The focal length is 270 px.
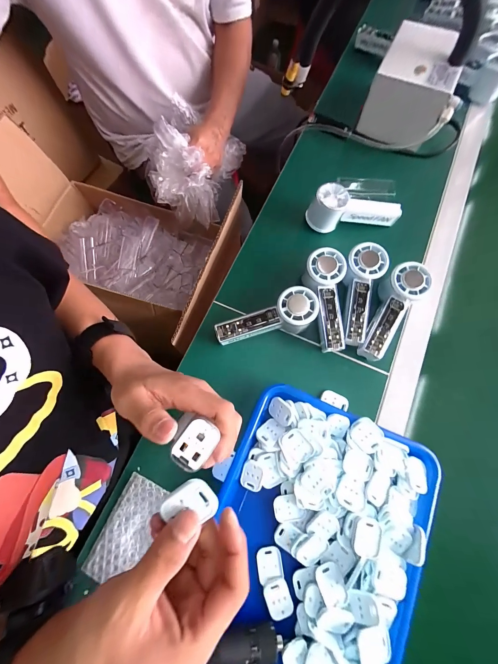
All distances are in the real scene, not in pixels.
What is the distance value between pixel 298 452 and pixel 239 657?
0.688ft

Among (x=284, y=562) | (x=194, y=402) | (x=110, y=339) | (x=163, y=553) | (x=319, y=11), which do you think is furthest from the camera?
(x=319, y=11)

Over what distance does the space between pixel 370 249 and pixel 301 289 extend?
0.123m

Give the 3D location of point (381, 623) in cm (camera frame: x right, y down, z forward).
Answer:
(14.8, 32.5, 29.8)

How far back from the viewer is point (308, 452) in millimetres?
342

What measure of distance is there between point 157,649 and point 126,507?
8.96 inches

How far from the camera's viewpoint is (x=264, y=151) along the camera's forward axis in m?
0.840

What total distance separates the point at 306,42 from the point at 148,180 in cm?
41.2

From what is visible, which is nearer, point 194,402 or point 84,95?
point 194,402

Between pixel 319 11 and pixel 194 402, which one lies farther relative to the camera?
pixel 319 11

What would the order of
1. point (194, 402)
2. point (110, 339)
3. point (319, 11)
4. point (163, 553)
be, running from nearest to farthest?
1. point (163, 553)
2. point (194, 402)
3. point (110, 339)
4. point (319, 11)

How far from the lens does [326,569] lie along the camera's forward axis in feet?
1.050

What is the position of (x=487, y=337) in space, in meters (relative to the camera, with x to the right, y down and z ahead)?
(1.774, 0.040, 1.990)

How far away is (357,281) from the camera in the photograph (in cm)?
40.4

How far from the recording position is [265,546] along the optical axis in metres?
0.339

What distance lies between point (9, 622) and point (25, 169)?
0.801m

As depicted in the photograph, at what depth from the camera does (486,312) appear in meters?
1.975

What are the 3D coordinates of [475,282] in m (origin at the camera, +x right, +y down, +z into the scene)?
(1.691, -0.366, 1.995)

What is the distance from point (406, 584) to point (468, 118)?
848 millimetres

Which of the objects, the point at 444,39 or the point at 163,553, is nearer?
the point at 163,553

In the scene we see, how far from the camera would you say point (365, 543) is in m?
0.316

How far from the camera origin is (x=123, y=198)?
714mm

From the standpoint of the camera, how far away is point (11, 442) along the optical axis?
237 millimetres
